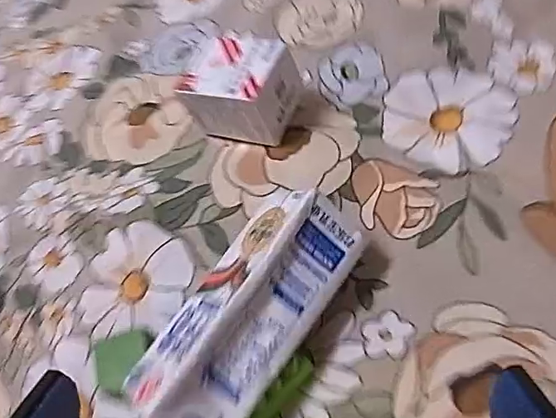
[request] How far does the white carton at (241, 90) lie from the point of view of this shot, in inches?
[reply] I'd say 10 in.
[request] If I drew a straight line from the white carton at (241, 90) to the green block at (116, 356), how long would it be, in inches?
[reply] Around 6 in, point to point.
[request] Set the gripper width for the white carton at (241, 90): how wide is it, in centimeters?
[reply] Around 7 cm across.
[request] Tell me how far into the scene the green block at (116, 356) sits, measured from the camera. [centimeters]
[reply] Roughly 23 cm from the viewpoint.
